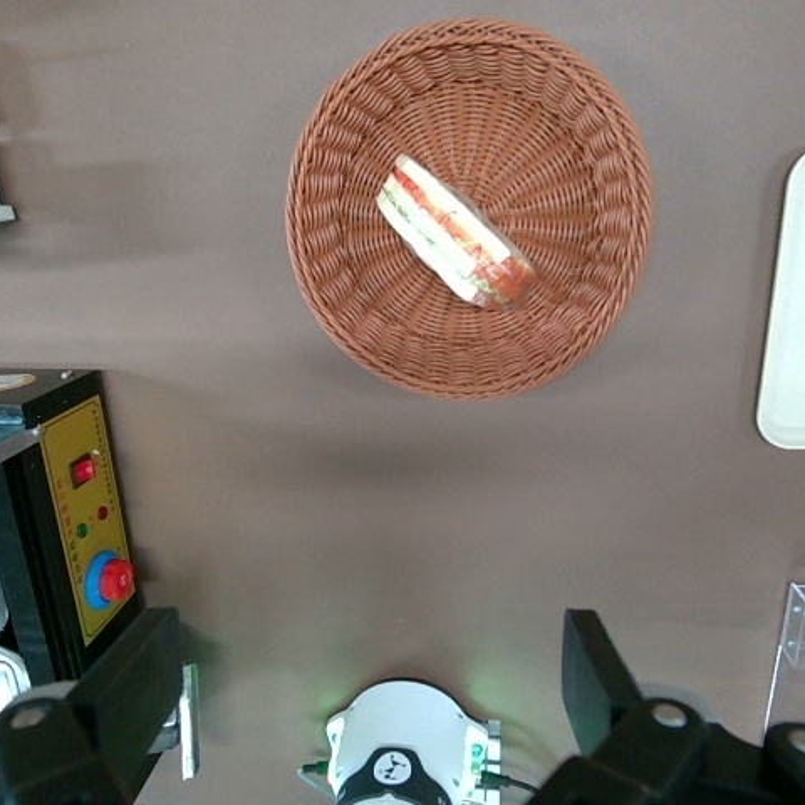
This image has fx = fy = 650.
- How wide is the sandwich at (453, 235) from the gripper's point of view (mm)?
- About 53 millimetres
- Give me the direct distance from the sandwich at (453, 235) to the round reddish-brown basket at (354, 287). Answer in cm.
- About 13.6 centimetres
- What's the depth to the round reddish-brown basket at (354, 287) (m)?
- About 0.584 metres
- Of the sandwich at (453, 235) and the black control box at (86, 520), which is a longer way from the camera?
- The black control box
